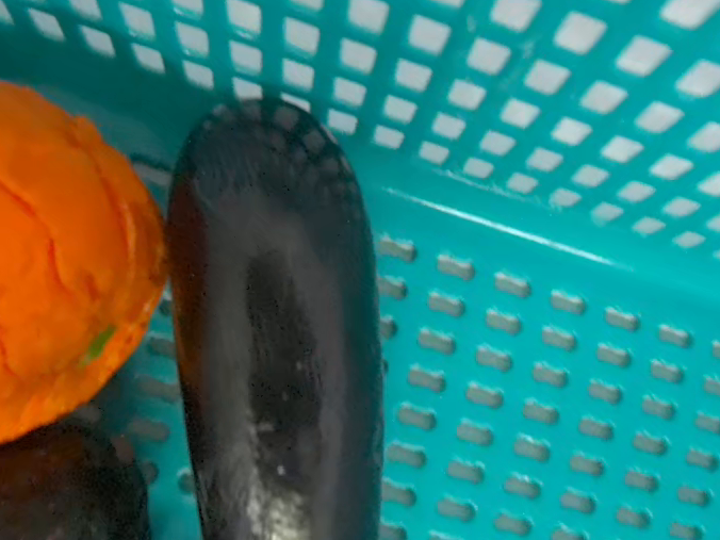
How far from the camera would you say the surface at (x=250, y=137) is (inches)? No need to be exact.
6 inches.
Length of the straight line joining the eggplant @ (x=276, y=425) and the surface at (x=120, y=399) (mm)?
55 millimeters.
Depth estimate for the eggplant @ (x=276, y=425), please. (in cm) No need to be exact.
14 centimeters.
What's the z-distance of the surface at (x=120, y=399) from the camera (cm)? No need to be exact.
17 centimeters.
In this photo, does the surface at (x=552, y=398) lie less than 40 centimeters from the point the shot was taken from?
Yes.
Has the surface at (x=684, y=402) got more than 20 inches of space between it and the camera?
No.
